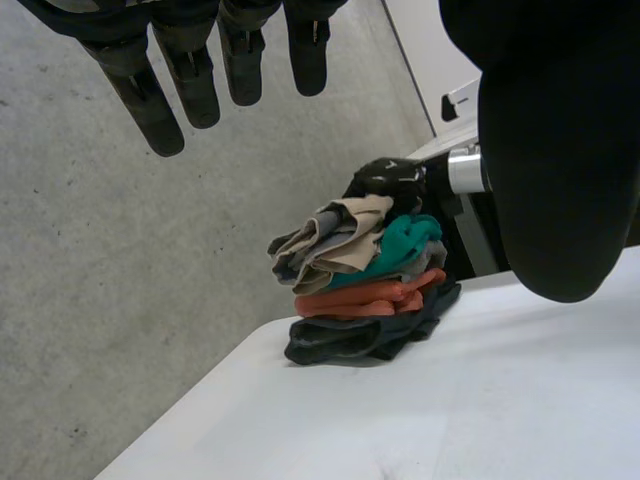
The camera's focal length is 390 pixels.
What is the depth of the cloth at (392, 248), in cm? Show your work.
True size ≈ 15.9 cm
Endpoints: (348, 284), (432, 217)
Size in the image = √((432 − 348)² + (284 − 217)²) = 107 px
Depth = focal length × true size ÷ size in the image = 390 × 15.9 ÷ 107 = 58.0 cm
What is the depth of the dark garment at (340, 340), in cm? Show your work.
True size ≈ 24.9 cm
Endpoints: (285, 355), (439, 315)
Size in the image = √((439 − 285)² + (355 − 315)²) = 159 px
Depth = focal length × true size ÷ size in the image = 390 × 24.9 ÷ 159 = 61.1 cm
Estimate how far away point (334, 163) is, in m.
1.46
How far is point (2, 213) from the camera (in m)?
0.60
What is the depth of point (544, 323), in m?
0.47
